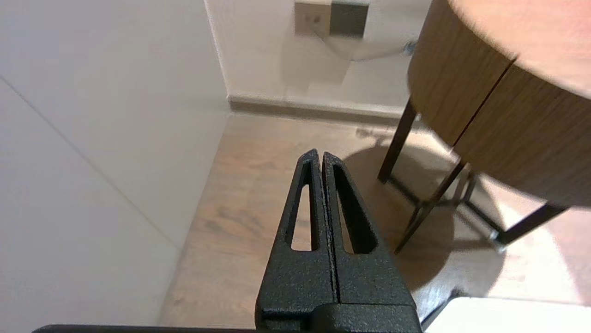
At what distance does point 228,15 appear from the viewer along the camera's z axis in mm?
856

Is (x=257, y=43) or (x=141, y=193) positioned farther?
(x=257, y=43)

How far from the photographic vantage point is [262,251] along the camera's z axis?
2.934ft

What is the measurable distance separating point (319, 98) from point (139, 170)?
0.661 metres

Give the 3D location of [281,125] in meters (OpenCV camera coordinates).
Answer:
(-0.057, -0.178, 1.194)

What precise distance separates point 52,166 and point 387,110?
3.129ft

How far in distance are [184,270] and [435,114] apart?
787 mm

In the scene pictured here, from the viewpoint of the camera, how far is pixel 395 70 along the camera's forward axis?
93.0 centimetres

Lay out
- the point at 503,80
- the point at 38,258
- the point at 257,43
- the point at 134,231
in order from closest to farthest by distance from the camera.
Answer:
the point at 503,80
the point at 38,258
the point at 134,231
the point at 257,43

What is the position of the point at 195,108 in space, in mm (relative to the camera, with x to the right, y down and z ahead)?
(-294, -180, 877)

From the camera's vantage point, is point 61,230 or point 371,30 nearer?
point 61,230

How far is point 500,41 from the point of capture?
0.322 metres

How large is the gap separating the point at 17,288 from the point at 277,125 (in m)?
0.904

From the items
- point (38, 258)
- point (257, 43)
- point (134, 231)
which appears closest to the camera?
point (38, 258)

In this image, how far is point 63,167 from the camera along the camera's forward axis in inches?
18.21

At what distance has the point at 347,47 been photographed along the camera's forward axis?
0.884 m

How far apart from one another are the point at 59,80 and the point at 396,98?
922mm

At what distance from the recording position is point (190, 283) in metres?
0.859

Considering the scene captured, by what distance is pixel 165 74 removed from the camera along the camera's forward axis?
27.40 inches

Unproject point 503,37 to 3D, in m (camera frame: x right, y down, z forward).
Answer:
(0.227, -0.145, 0.325)

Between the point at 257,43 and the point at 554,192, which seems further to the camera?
the point at 257,43

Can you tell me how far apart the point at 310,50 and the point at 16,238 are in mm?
804

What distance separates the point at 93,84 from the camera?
1.622 ft
